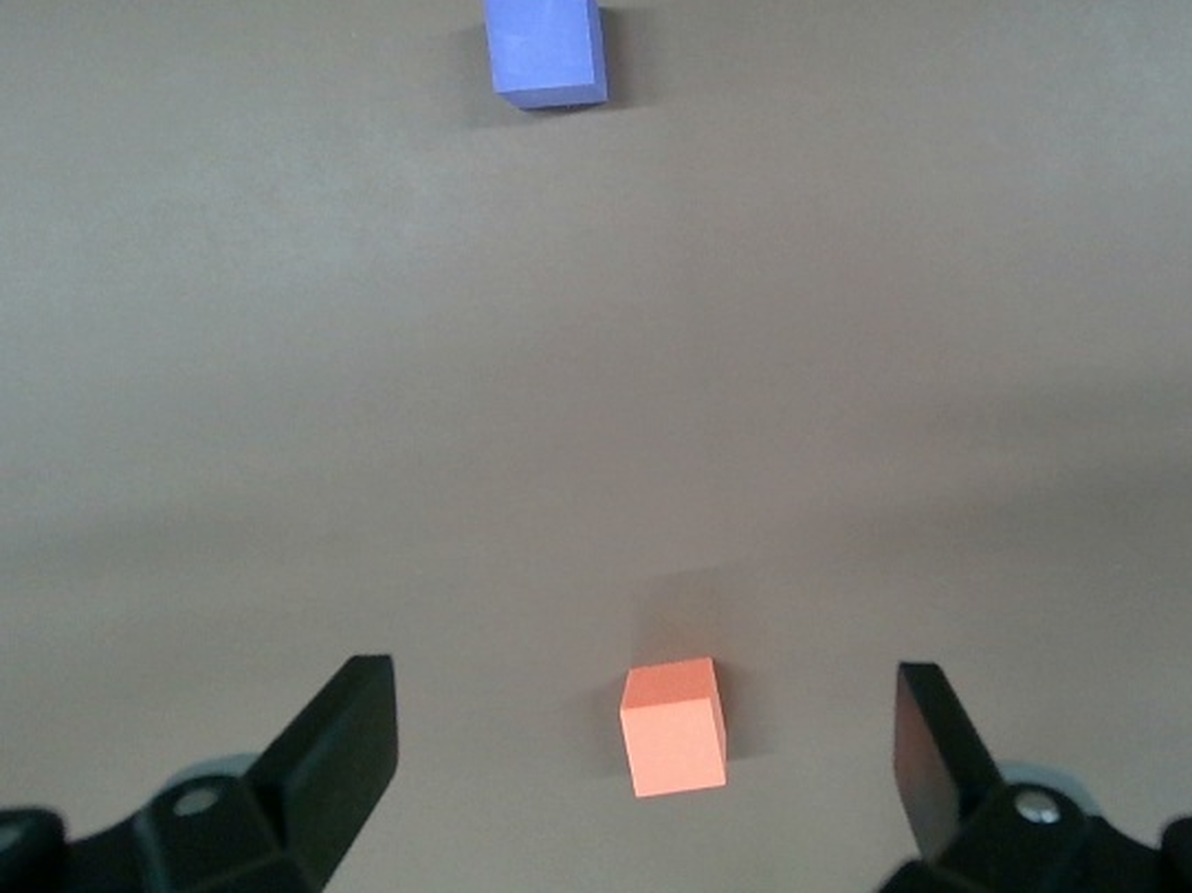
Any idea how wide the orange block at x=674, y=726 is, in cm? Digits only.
6.6
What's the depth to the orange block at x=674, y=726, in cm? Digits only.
55.5
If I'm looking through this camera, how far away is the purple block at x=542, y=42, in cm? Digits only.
49.2
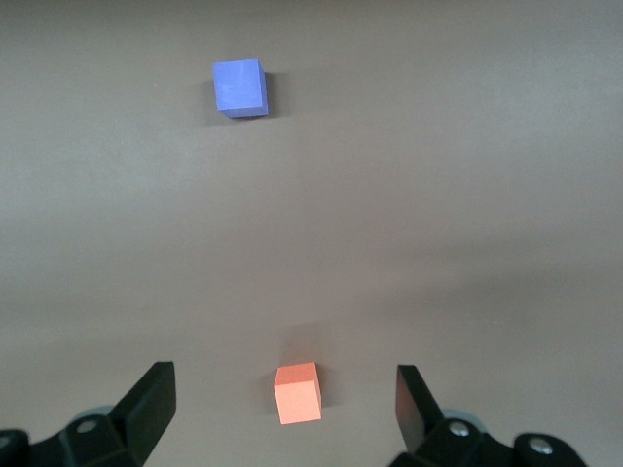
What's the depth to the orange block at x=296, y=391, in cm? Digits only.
55.2
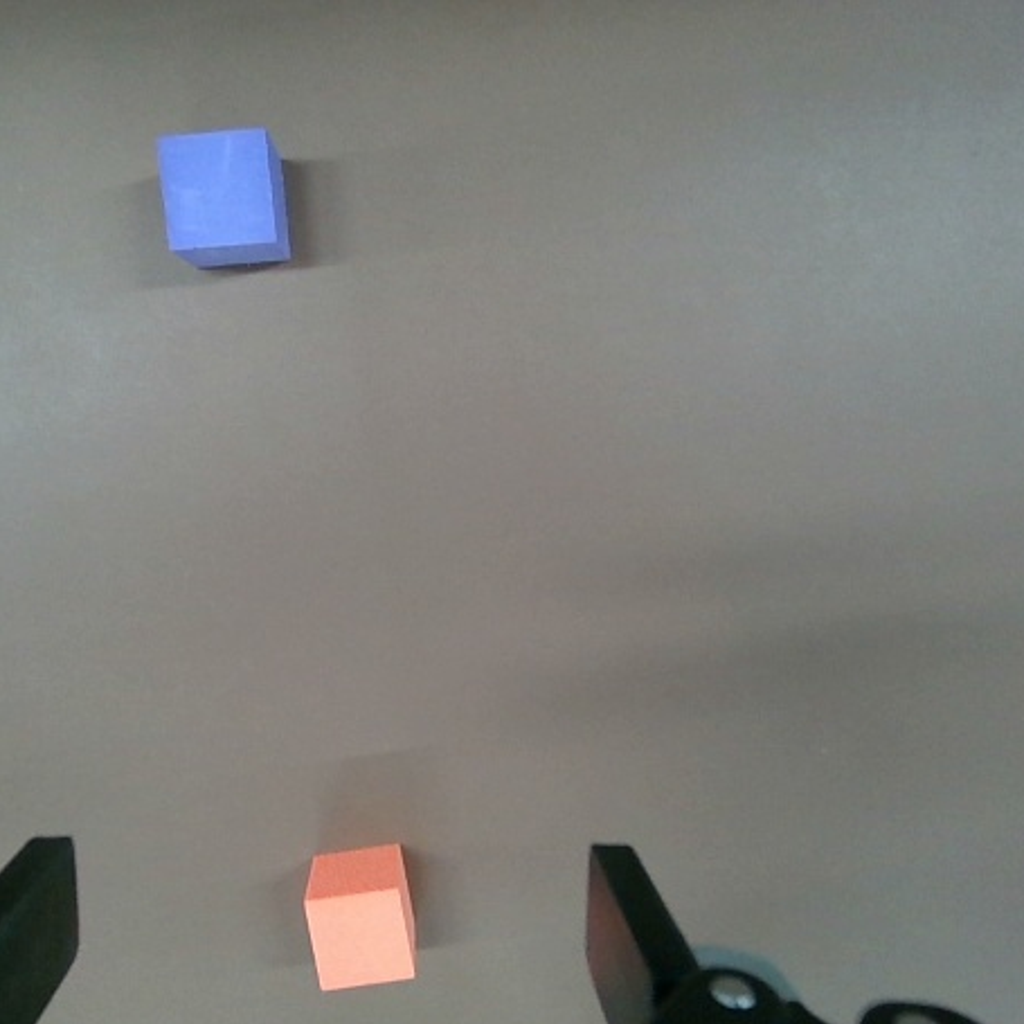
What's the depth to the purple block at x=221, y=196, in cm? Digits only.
47.1
